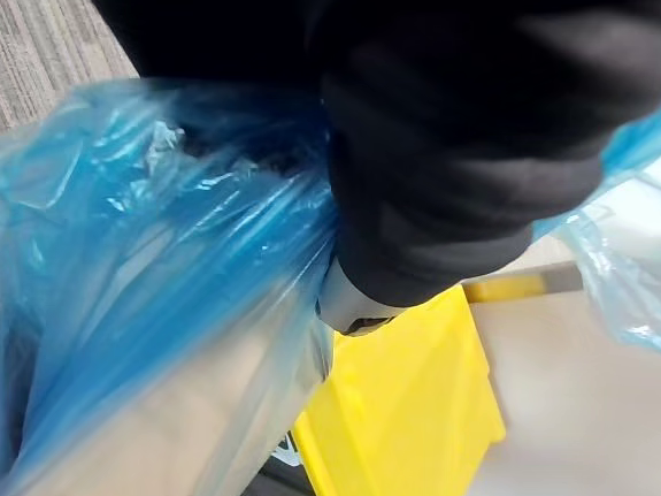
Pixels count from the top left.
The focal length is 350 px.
Where along the depth axis is the spot at pixel <409, 279>, counting from the camera? Answer: ~8.1 centimetres
checking depth order, the spot at pixel <74, 2> or the bag at <144, 325> nearer the camera? Answer: The bag at <144, 325>
Check: the spot at pixel <68, 401> nearer than 20 centimetres to camera? Answer yes or no. Answer: Yes
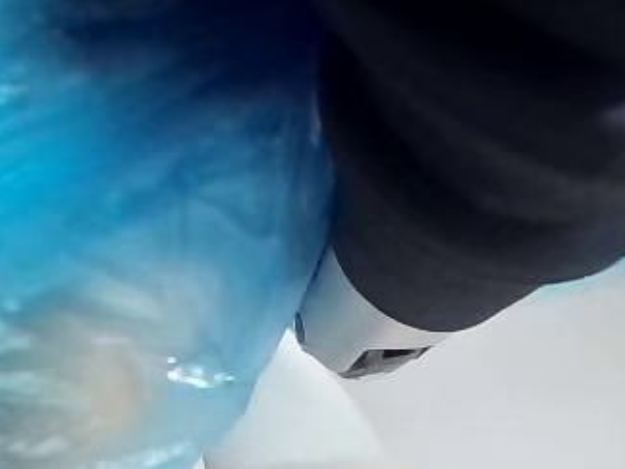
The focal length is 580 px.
Where along the depth axis is the spot at pixel <325, 0>, counting from the camera? Answer: ~6.7 centimetres
checking depth order, the spot at pixel <461, 217> or the spot at pixel <33, 180> nearer the camera? Answer: The spot at pixel <461, 217>
Check: the spot at pixel <97, 29> nearer than 8.1 centimetres to camera? Answer yes or no. Answer: No
